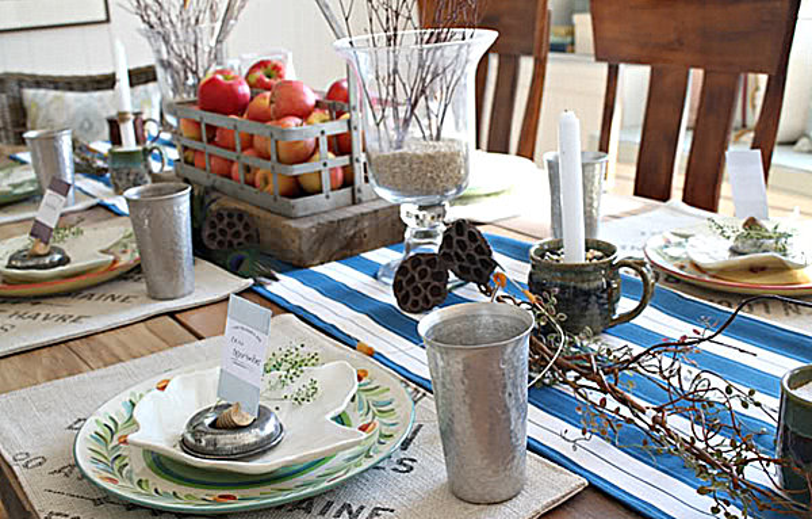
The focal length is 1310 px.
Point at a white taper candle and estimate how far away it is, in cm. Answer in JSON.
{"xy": [571, 189], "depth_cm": 131.8}
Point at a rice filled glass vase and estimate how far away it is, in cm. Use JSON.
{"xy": [418, 121], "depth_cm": 156.2}
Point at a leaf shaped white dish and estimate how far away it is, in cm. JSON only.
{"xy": [292, 418], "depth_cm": 123.0}
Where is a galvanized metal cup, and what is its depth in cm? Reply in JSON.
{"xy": [481, 396], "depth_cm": 108.9}
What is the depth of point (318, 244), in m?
1.74
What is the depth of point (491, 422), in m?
1.10
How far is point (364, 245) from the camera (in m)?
1.79
